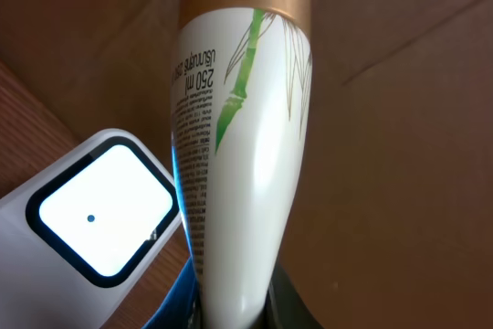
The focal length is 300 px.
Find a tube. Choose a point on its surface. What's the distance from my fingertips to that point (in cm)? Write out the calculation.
Where the fingertips would meet: pixel (232, 272), depth ≈ 9.5 cm
Tube: pixel (242, 56), depth ≈ 7.2 cm
Ahead = object depth - fingertip depth = 7.2 - 9.5 = -2.3 cm
Right of the fingertips ≈ 0.3 cm
Down from the fingertips ≈ -6.1 cm
Total distance = sqrt(ahead^2 + right^2 + down^2) = sqrt((-2.3)^2 + 0.3^2 + (-6.1)^2) = 6.5 cm
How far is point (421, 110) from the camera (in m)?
0.233
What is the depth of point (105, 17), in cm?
24.3
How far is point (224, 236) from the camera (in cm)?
7.0
